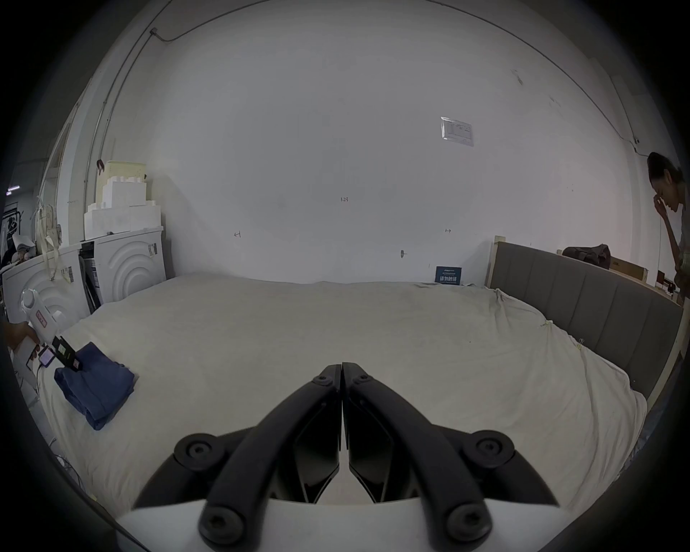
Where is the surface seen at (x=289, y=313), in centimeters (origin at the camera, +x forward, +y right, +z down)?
(71.4, -20.0, 13.5)

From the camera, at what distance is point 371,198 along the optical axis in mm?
1058

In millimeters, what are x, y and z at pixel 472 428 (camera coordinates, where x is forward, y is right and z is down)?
(266, 241, 287)

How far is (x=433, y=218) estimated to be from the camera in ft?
3.523

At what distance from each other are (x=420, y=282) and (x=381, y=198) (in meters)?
0.537

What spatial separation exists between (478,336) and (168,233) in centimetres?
191.3

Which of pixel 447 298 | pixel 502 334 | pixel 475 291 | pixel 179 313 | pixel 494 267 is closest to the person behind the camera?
pixel 502 334

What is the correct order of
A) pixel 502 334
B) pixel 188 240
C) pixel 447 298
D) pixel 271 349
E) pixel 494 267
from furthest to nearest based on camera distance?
pixel 188 240 > pixel 494 267 > pixel 447 298 > pixel 502 334 > pixel 271 349

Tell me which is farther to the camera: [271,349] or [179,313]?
[179,313]

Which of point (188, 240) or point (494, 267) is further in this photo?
point (188, 240)

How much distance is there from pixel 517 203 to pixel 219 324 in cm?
178.3

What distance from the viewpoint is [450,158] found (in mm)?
975

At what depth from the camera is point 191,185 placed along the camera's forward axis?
103.6 cm

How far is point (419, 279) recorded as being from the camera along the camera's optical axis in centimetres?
116.8

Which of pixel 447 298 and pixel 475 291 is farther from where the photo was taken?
pixel 475 291

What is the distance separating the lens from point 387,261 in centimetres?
114.4

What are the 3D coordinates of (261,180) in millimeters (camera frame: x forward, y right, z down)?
(1037, -485, -555)

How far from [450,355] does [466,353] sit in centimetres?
5.7

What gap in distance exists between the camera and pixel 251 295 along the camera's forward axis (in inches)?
34.51

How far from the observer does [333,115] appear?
36.51 inches

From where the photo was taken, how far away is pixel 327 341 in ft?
1.829

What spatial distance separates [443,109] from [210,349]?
1622 mm

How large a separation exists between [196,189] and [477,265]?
1.906 m
